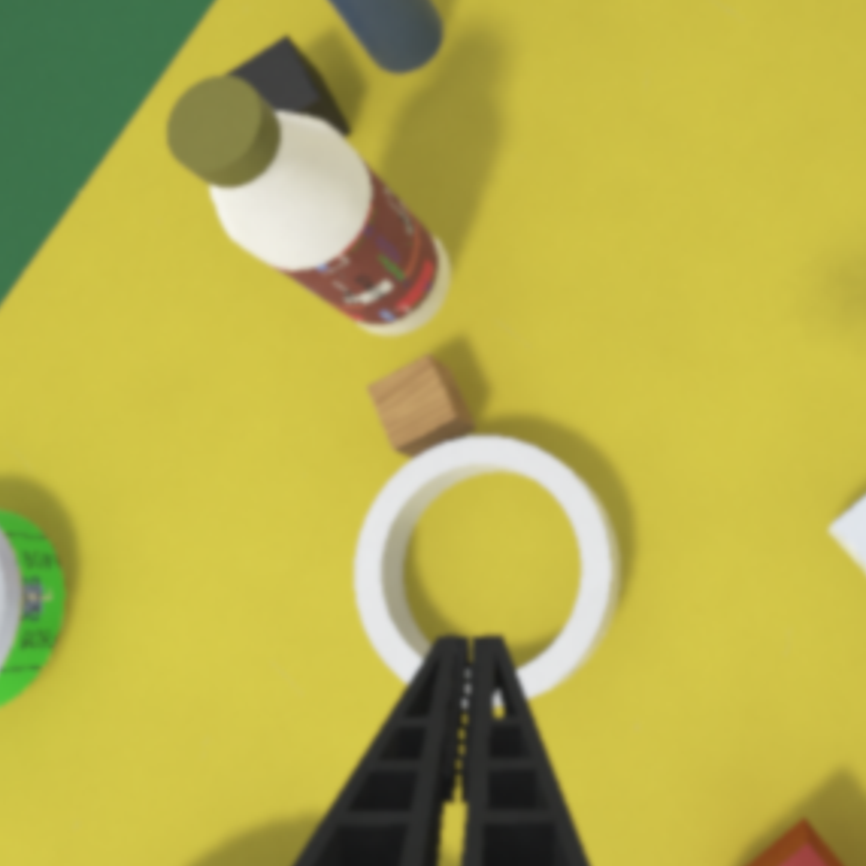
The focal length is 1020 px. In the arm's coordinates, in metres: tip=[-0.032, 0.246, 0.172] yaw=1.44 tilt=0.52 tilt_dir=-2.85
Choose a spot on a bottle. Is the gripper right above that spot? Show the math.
Bottle: pixel (310, 207)
Where the gripper would land: (635, 625)
Gap right in the image ≈ -0.081 m
Gap up in the image ≈ 0.128 m
Image right, in the arm's axes = (cos(yaw), sin(yaw)) = (cos(1.44), sin(1.44)) = (0.130, 0.991)
Image up, in the arm's axes = (-sin(yaw), cos(yaw)) = (-0.991, 0.130)
Move = gap right × image right + gap up × image up = -0.081 × (0.130, 0.991) + 0.128 × (-0.991, 0.130) = (-0.137, -0.064) m
Goal = tip + move = (-0.032, 0.246) + (-0.137, -0.064) = (-0.169, 0.182) m
Distance to move = √((-0.137)² + (-0.064)²) = 0.151 m
Lined up (within 0.02 m)? 0.151 ≥ 0.02, so no
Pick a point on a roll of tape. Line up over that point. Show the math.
Roll of tape: pixel (410, 507)
Where the gripper would land: (635, 625)
Gap right in the image ≈ -0.083 m
Gap up in the image ≈ 0.045 m
Image right, in the arm's axes = (cos(yaw), sin(yaw)) = (cos(1.44), sin(1.44)) = (0.130, 0.991)
Image up, in the arm's axes = (-sin(yaw), cos(yaw)) = (-0.991, 0.130)
Move = gap right × image right + gap up × image up = -0.083 × (0.130, 0.991) + 0.045 × (-0.991, 0.130) = (-0.055, -0.076) m
Goal = tip + move = (-0.032, 0.246) + (-0.055, -0.076) = (-0.087, 0.170) m
Distance to move = √((-0.055)² + (-0.076)²) = 0.094 m
Already lined up (within 0.02 m)? 0.094 ≥ 0.02, so no
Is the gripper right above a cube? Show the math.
Cube: pixel (422, 407)
Where the gripper would land: (635, 625)
Gap right in the image ≈ -0.074 m
Gap up in the image ≈ 0.081 m
Image right, in the arm's axes = (cos(yaw), sin(yaw)) = (cos(1.44), sin(1.44)) = (0.130, 0.991)
Image up, in the arm's axes = (-sin(yaw), cos(yaw)) = (-0.991, 0.130)
Move = gap right × image right + gap up × image up = -0.074 × (0.130, 0.991) + 0.081 × (-0.991, 0.130) = (-0.090, -0.063) m
Goal = tip + move = (-0.032, 0.246) + (-0.090, -0.063) = (-0.122, 0.183) m
Distance to move = √((-0.090)² + (-0.063)²) = 0.110 m
Lined up (within 0.02 m)? 0.110 ≥ 0.02, so no
